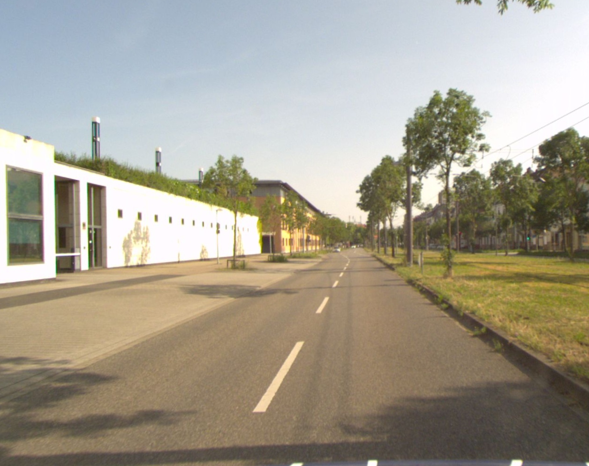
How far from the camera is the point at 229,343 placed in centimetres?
802

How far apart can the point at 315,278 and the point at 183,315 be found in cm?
1075

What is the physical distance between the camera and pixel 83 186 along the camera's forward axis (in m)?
25.7

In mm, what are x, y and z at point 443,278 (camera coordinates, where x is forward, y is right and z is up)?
(15219, 5723, -1723)

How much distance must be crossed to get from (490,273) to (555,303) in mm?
9709

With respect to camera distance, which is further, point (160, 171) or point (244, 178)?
point (160, 171)

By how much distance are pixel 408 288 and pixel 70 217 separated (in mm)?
21613

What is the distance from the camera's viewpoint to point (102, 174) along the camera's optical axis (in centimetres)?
2769

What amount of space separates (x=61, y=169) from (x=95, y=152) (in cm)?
583

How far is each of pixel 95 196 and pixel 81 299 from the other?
14.7 m

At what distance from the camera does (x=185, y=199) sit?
127 feet

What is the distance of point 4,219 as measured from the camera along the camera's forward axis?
56.7ft

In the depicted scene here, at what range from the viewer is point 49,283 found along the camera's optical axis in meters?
19.2

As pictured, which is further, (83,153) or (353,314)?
(83,153)

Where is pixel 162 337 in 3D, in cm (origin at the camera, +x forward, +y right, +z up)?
(907, -247, -210)

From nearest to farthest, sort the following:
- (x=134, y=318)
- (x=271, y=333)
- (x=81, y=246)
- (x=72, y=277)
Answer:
(x=271, y=333) < (x=134, y=318) < (x=72, y=277) < (x=81, y=246)

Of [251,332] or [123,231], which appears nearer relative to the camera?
[251,332]

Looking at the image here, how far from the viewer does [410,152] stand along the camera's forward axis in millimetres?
16586

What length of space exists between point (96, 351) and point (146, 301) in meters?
6.37

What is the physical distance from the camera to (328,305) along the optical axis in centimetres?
1193

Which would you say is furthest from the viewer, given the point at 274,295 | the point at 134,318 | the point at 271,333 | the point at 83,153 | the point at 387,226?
the point at 387,226

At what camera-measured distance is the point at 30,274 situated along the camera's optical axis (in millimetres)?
18345

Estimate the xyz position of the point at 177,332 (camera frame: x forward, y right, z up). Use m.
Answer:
(9.64, -2.34, -2.12)
